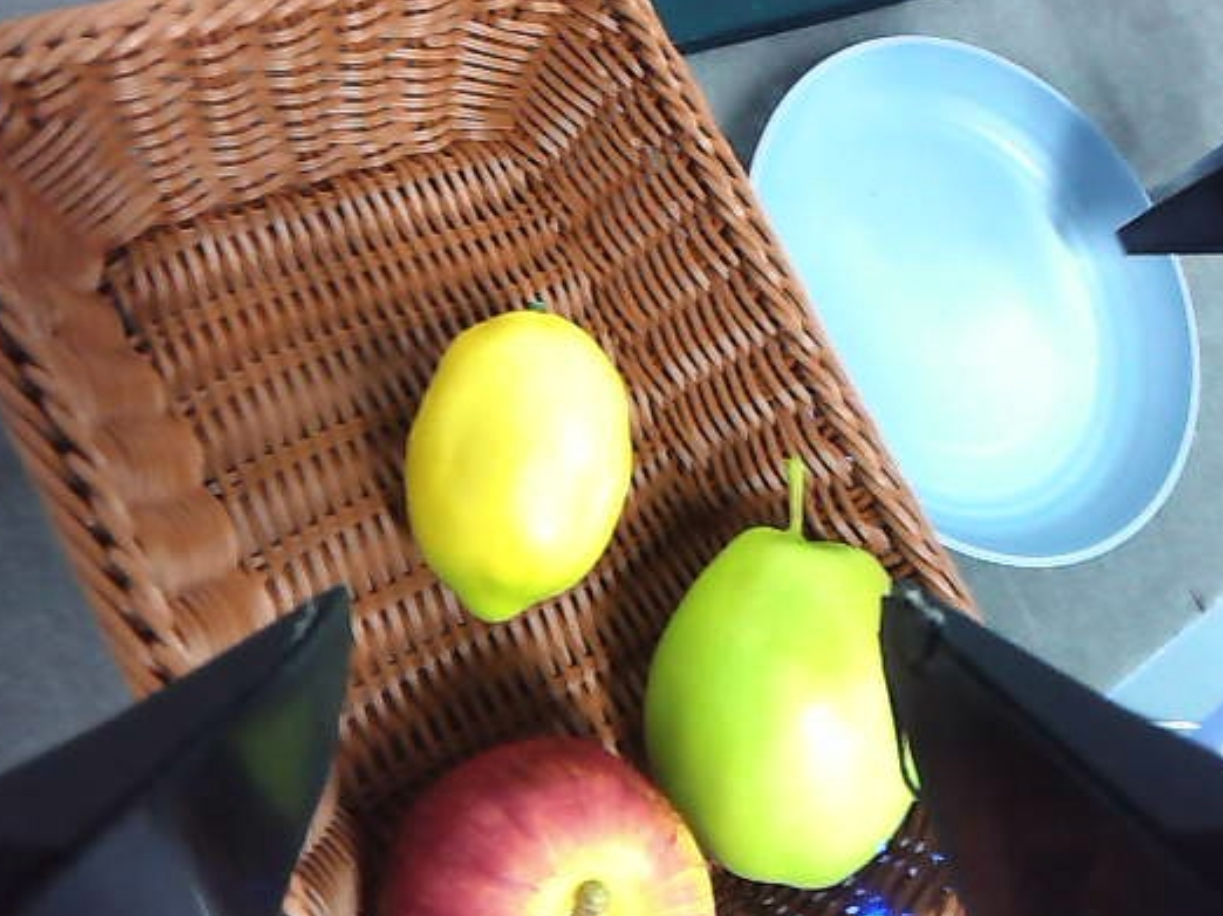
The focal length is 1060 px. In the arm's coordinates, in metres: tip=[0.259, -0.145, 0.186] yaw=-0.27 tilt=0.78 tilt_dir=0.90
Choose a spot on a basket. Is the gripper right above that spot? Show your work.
Basket: pixel (134, 284)
Spot straight below the gripper: (395, 709)
Error right in the picture ≈ -0.078 m
Error up in the picture ≈ 0.109 m
Picture right, in the arm's axes = (cos(yaw), sin(yaw)) = (cos(-0.27), sin(-0.27)) = (0.964, -0.267)
Picture up, in the arm's axes = (-sin(yaw), cos(yaw)) = (0.267, 0.964)
Move = error right × picture right + error up × picture up = -0.078 × (0.964, -0.267) + 0.109 × (0.267, 0.964) = (-0.046, 0.126) m
New position = tip + move = (0.259, -0.145) + (-0.046, 0.126) = (0.213, -0.019) m
Length of the move = √((-0.046)² + 0.126²) = 0.134 m
Lined up (within 0.02 m)? 0.134 ≥ 0.02, so no
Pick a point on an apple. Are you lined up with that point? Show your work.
Apple: pixel (547, 867)
Spot straight below the gripper: (395, 709)
Error right in the picture ≈ 0.024 m
Error up in the picture ≈ -0.035 m
Picture right, in the arm's axes = (cos(yaw), sin(yaw)) = (cos(-0.27), sin(-0.27)) = (0.964, -0.267)
Picture up, in the arm's axes = (-sin(yaw), cos(yaw)) = (0.267, 0.964)
Move = error right × picture right + error up × picture up = 0.024 × (0.964, -0.267) + (-0.035) × (0.267, 0.964) = (0.014, -0.040) m
New position = tip + move = (0.259, -0.145) + (0.014, -0.040) = (0.273, -0.185) m
Length of the move = √(0.014² + (-0.040)²) = 0.042 m
Lined up (within 0.02 m)? 0.042 ≥ 0.02, so no
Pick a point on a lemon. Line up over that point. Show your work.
Lemon: pixel (516, 455)
Spot straight below the gripper: (395, 709)
Error right in the picture ≈ 0.015 m
Error up in the picture ≈ 0.055 m
Picture right, in the arm's axes = (cos(yaw), sin(yaw)) = (cos(-0.27), sin(-0.27)) = (0.964, -0.267)
Picture up, in the arm's axes = (-sin(yaw), cos(yaw)) = (0.267, 0.964)
Move = error right × picture right + error up × picture up = 0.015 × (0.964, -0.267) + 0.055 × (0.267, 0.964) = (0.029, 0.049) m
New position = tip + move = (0.259, -0.145) + (0.029, 0.049) = (0.288, -0.096) m
Length of the move = √(0.029² + 0.049²) = 0.057 m
Already lined up (within 0.02 m)? 0.057 ≥ 0.02, so no
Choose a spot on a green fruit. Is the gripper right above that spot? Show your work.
Green fruit: pixel (771, 696)
Spot straight below the gripper: (395, 709)
Error right in the picture ≈ 0.076 m
Error up in the picture ≈ 0.000 m
Picture right, in the arm's axes = (cos(yaw), sin(yaw)) = (cos(-0.27), sin(-0.27)) = (0.964, -0.267)
Picture up, in the arm's axes = (-sin(yaw), cos(yaw)) = (0.267, 0.964)
Move = error right × picture right + error up × picture up = 0.076 × (0.964, -0.267) + 0.000 × (0.267, 0.964) = (0.073, -0.020) m
New position = tip + move = (0.259, -0.145) + (0.073, -0.020) = (0.332, -0.165) m
Length of the move = √(0.073² + (-0.020)²) = 0.076 m
Lined up (within 0.02 m)? 0.076 ≥ 0.02, so no
